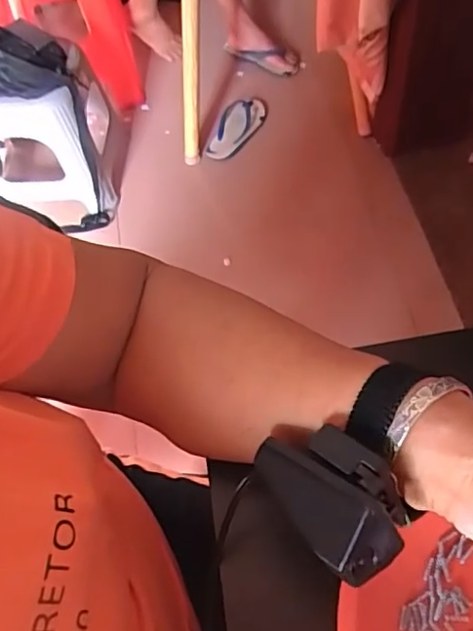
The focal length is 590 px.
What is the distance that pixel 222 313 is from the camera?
1.013ft

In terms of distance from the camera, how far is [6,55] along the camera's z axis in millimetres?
1188

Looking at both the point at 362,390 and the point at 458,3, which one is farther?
the point at 458,3

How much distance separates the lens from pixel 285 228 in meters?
1.588

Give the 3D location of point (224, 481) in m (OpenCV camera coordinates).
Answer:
(-0.005, 0.092, 0.324)

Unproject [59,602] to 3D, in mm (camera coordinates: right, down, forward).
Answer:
(-70, 116, 240)

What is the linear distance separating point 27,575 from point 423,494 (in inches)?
6.29

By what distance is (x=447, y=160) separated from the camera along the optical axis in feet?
4.840

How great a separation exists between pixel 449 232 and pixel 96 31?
105.8 cm

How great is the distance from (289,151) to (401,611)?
1415mm

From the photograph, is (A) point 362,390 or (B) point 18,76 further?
(B) point 18,76

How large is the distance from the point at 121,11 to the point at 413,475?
5.675 ft

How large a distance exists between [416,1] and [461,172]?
0.455m

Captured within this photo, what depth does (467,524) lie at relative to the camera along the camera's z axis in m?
0.228

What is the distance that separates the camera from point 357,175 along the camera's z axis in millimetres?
1543

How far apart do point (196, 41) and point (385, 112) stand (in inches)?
19.10

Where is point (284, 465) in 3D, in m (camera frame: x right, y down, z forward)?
(0.021, 0.064, 0.249)

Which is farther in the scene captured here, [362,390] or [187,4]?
[187,4]

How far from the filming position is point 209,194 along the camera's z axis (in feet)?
5.223

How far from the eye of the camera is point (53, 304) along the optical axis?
0.275m

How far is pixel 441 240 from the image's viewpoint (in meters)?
1.570
